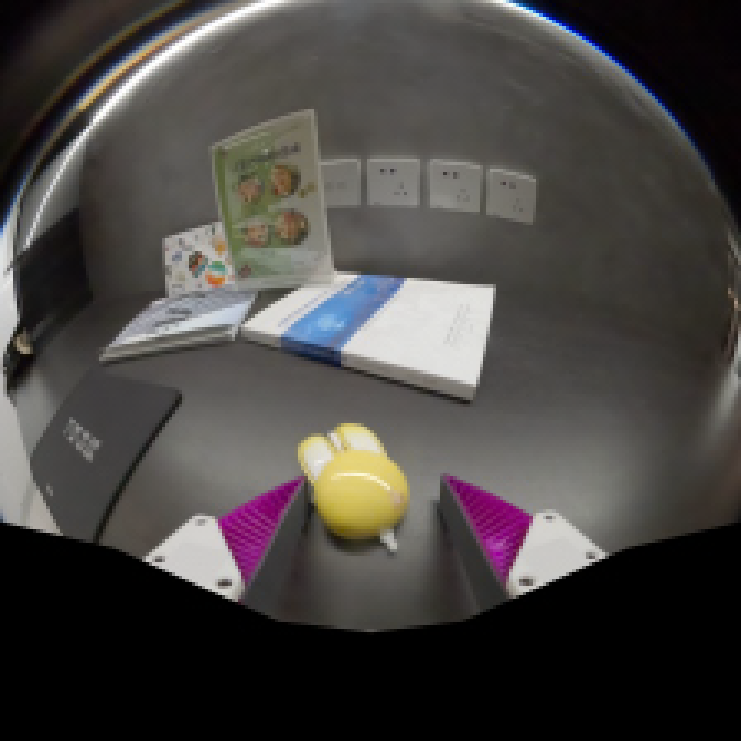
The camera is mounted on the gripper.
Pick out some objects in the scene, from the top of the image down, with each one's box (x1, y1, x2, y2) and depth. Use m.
- white power outlet: [367, 159, 420, 205], 0.411 m
- white power outlet: [430, 159, 483, 212], 0.395 m
- white power outlet: [321, 159, 361, 208], 0.423 m
- white power outlet: [486, 169, 536, 225], 0.380 m
- white patterned card: [162, 222, 235, 298], 0.517 m
- white blue book: [241, 275, 496, 400], 0.325 m
- gray book: [99, 288, 258, 364], 0.418 m
- yellow computer mouse: [298, 423, 410, 552], 0.152 m

